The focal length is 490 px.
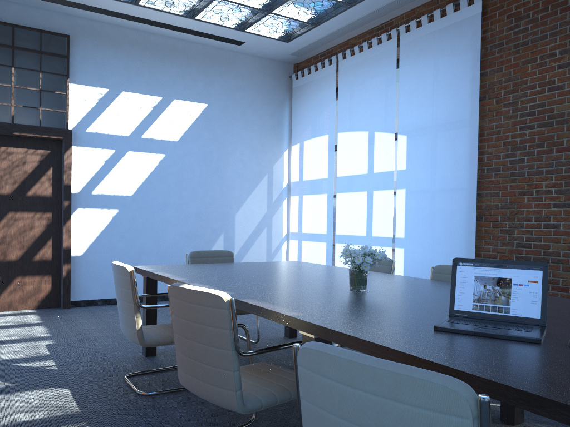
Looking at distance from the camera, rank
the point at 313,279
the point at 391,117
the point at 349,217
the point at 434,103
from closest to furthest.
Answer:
the point at 313,279, the point at 434,103, the point at 391,117, the point at 349,217

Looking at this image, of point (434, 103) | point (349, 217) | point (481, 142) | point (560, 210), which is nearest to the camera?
point (560, 210)

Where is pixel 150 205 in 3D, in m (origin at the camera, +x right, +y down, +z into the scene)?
(-2.01, -0.41, 7.36)

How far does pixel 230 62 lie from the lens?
7.99 meters

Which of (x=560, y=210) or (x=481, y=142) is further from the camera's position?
(x=481, y=142)

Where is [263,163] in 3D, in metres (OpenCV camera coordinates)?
(-0.37, -1.19, 8.35)

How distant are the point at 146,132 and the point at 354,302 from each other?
5552 millimetres

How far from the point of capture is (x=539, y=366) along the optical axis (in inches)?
59.5

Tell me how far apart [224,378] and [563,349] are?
54.7 inches

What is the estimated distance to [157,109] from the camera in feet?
24.2

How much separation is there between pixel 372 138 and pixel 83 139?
13.1ft

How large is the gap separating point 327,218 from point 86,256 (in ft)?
11.7

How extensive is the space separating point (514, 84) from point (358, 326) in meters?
4.14

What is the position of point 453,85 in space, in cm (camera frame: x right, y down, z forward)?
(193, -169, 564)

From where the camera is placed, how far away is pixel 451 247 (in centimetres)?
565

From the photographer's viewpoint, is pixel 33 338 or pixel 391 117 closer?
pixel 33 338

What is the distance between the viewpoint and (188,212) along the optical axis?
25.2 ft

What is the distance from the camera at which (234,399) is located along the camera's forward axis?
224 centimetres

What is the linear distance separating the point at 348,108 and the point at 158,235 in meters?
3.40

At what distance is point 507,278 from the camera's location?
2.13 m

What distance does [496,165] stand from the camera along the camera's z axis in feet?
17.2

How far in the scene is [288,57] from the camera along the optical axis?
8.26 meters

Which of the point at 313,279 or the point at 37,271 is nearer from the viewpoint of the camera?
the point at 313,279
